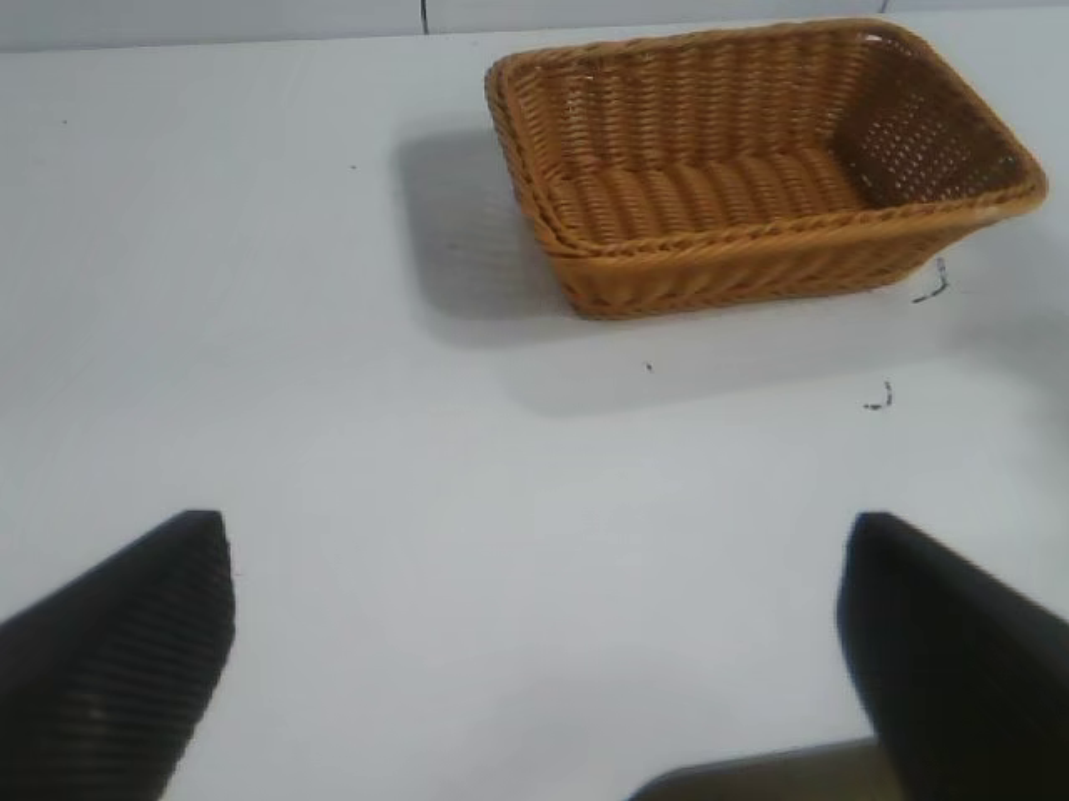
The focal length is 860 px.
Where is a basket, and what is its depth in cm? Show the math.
Position in the image: (752, 269)
Edge pixels: (515, 192), (1014, 134)
Size in pixels = √((1014 - 515)² + (192 - 134)²) = 502 px
Real size ≈ 25.6 cm
Distance = focal length · real size / size in pixels = 860 · 25.6 / 502 = 43.9 cm
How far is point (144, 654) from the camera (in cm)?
9.9
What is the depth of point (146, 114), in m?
0.554
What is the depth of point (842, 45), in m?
0.509
